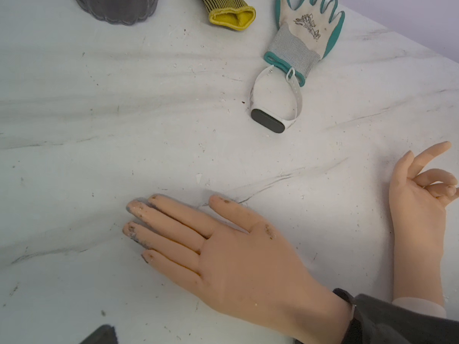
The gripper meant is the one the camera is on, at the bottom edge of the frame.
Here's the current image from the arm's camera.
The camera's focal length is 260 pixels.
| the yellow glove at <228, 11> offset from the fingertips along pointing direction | 34.6 cm |
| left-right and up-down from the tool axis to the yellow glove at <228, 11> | 2.4 cm left, then 13.8 cm up |
